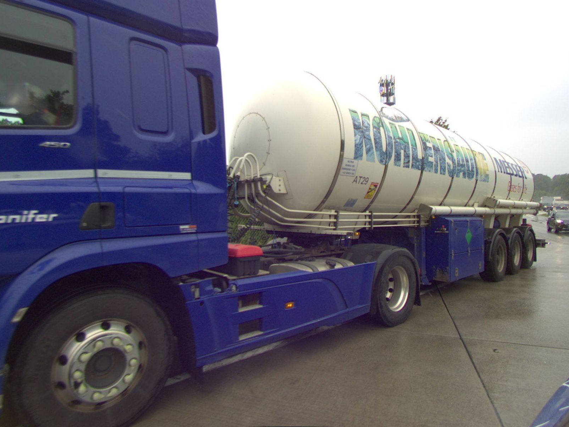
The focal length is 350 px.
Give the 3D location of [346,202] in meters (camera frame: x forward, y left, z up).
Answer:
(4.77, -0.84, 0.14)

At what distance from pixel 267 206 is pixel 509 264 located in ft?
21.1

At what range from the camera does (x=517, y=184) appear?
9.09 meters

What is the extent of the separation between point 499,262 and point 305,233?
5599 mm

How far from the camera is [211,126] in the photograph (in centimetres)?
294

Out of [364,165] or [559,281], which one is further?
[559,281]

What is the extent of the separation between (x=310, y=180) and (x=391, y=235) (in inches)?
132

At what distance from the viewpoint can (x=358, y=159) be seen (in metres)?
4.48

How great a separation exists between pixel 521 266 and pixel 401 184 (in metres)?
6.51

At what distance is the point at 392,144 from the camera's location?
16.3 ft

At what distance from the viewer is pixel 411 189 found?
5585mm

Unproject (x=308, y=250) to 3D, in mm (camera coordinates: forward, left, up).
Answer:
(4970, -342, -498)

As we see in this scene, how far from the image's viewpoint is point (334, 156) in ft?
13.8

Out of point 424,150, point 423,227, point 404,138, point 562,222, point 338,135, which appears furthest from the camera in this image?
point 562,222

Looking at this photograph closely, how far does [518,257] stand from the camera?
8.87m

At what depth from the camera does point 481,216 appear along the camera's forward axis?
8.56 m

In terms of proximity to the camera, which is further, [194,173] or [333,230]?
[333,230]

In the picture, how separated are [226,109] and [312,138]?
1440mm

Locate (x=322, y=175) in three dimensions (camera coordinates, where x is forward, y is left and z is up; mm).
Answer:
(4223, -454, 437)

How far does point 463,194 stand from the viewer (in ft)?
23.0

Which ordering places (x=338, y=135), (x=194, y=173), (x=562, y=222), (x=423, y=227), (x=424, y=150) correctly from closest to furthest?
(x=194, y=173), (x=338, y=135), (x=424, y=150), (x=423, y=227), (x=562, y=222)

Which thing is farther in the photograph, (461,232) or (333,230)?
(461,232)

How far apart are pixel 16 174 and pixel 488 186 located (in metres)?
8.27
